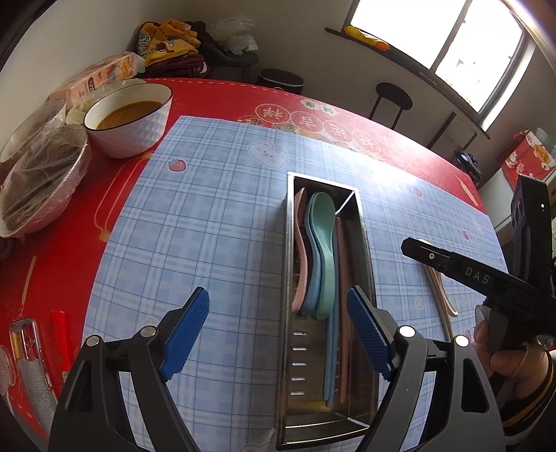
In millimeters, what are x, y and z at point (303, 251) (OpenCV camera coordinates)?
(28, 21, 220)

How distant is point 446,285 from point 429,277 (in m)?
0.057

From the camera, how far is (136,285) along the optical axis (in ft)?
0.591

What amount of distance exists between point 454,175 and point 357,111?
81.1 centimetres

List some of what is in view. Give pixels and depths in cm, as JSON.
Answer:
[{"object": "round black stool", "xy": [393, 99], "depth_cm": 93.5}]

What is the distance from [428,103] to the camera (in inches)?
37.44

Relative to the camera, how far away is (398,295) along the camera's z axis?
245 millimetres

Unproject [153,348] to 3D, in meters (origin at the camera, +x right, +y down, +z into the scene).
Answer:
(-0.047, 0.045, 0.063)

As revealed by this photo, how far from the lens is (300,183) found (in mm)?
254

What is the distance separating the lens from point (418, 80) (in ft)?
2.749

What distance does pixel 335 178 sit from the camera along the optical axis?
32.6cm

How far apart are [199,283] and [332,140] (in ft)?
1.156

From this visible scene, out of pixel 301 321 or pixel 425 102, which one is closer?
pixel 301 321

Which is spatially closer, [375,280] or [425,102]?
[375,280]

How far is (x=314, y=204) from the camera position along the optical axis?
0.817 feet

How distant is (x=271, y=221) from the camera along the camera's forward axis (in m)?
0.257

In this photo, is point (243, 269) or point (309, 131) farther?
point (309, 131)

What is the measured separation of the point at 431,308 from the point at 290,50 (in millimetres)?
1235
